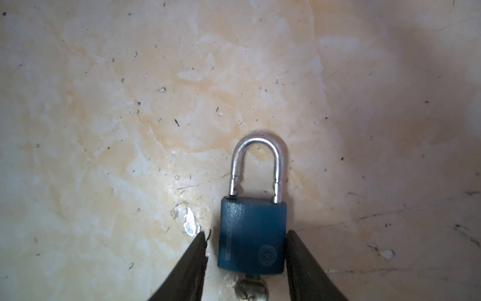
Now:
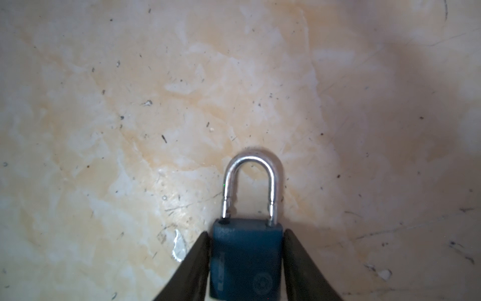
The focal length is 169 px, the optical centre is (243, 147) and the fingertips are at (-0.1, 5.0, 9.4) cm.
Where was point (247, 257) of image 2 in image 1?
[253, 231]
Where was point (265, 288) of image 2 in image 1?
[269, 260]
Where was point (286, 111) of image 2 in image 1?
[292, 97]
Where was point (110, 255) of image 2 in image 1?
[127, 229]
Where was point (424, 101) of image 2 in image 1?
[429, 85]
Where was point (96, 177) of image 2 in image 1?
[115, 158]
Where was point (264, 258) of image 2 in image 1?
[269, 232]
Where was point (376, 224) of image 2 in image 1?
[379, 205]
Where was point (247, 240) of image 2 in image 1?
[253, 215]
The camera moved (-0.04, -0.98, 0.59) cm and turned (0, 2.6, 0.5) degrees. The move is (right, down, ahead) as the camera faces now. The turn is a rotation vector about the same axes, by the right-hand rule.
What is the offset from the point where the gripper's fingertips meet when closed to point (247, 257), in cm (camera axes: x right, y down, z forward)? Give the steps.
In image 1: (253, 231)
Lens distortion: small
Corrected for the turn = (253, 231) rotated by (0, -2.6, -0.5) degrees = (246, 231)
Parallax in y = 231 - 257 = -26 px
Pixels from centre = 231 - 147 = 84 px
Depth = (focal length * move down - pixels from centre * move ahead) / parallax = (169 * (-0.98) - 84 * 0.59) / (-26) = (-165.62 - 49.56) / (-26) = -215.18 / (-26) = 8.3 cm
Right of the camera: about 0.2 cm
Down from the camera: about 5.1 cm
From the fingertips = (right, down, depth) - fingertips = (0.2, 5.1, 8.3) - (-0.1, 5.0, 9.4) = (0.3, 0.1, -1.1) cm
Between the fingers? yes
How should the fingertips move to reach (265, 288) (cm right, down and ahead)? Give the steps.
In image 1: (269, 260)
Lens distortion: small
Corrected for the turn = (269, 260) rotated by (0, -2.6, -0.5) degrees = (262, 259)
Parallax in y = 259 - 288 = -29 px
Pixels from centre = 259 - 147 = 112 px
Depth = (focal length * move down - pixels from centre * move ahead) / parallax = (169 * (-0.98) - 112 * 0.59) / (-29) = (-165.62 - 66.08) / (-29) = -231.7 / (-29) = 8.0 cm
Right of the camera: about 1.0 cm
Down from the camera: about 6.3 cm
From the fingertips = (right, down, depth) - fingertips = (1.0, 6.3, 8.0) - (-0.1, 5.0, 9.4) = (1.1, 1.3, -1.4) cm
Between the fingers? yes
